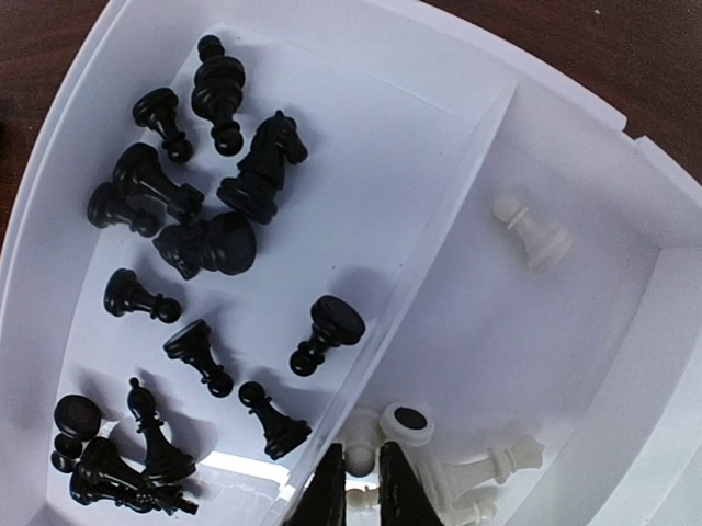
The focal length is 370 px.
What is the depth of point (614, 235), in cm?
10.2
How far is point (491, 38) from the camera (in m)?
0.066
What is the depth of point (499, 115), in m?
0.076
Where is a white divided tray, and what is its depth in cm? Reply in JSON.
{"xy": [425, 117], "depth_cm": 10.3}
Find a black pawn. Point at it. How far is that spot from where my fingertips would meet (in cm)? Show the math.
Where the fingertips would meet: at (362, 459), depth ≈ 9.2 cm
Black pawn: at (337, 323), depth ≈ 9.4 cm
Forward = object depth − fingertip depth = 9.4 − 9.2 = 0.2 cm
Right of the fingertips ≈ -0.7 cm
Down from the fingertips ≈ -3.8 cm
Distance = √(forward² + right² + down²) = √(0.2² + (-0.7)² + (-3.8)²) = 3.9 cm
